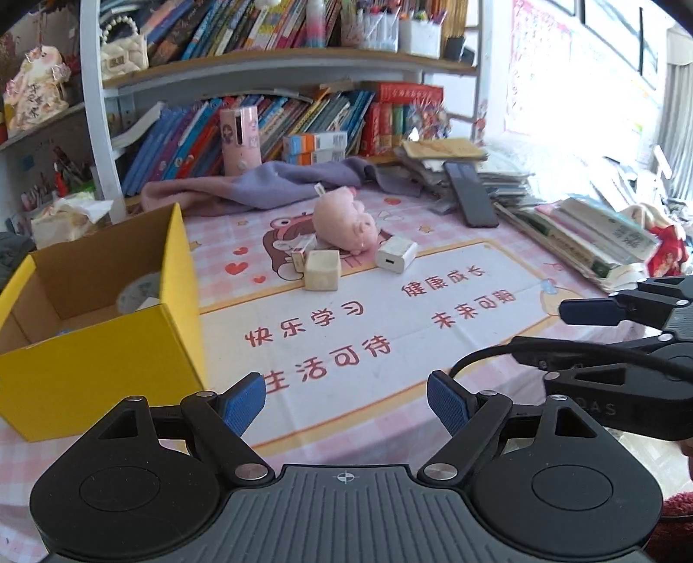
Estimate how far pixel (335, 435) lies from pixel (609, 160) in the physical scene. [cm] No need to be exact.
Approximately 223 cm.
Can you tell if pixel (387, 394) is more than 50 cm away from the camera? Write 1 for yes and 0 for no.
0
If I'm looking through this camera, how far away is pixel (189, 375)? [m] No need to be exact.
Roughly 0.23 m from the viewpoint.
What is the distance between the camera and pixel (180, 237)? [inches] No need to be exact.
It's roughly 13 in from the lens.
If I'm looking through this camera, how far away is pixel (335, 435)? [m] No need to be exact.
0.25 m.
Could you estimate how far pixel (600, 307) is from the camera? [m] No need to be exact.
0.17 m, roughly.
